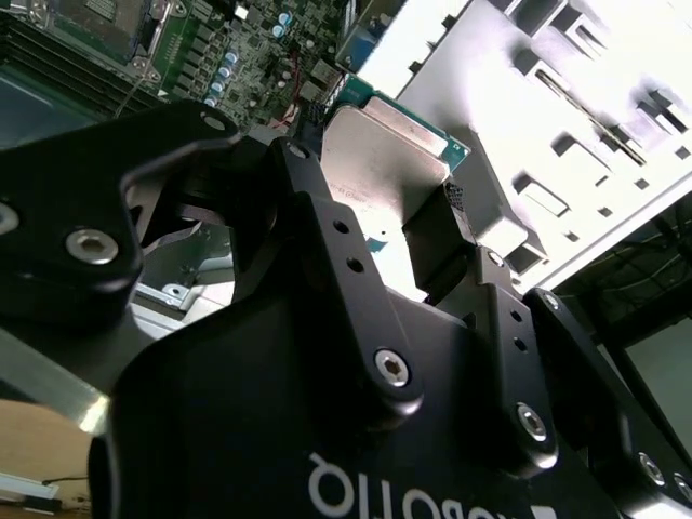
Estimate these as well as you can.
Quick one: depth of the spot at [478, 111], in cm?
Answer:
around 36.1 centimeters
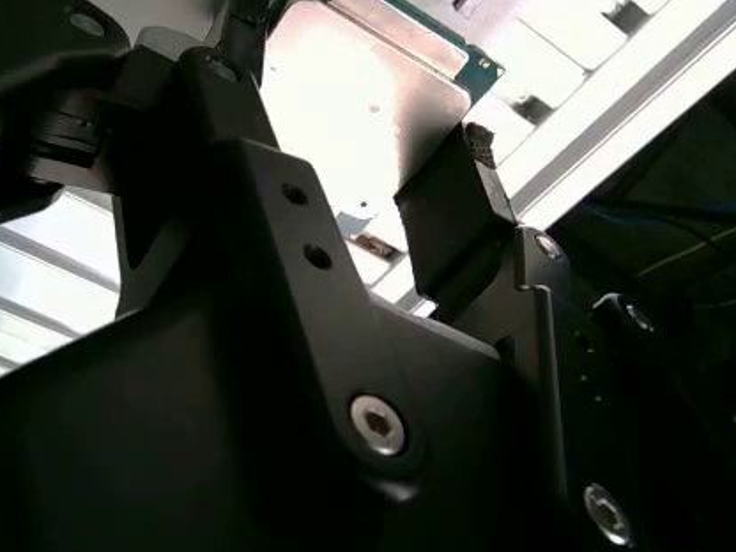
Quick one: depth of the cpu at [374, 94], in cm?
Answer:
around 15.2 centimeters
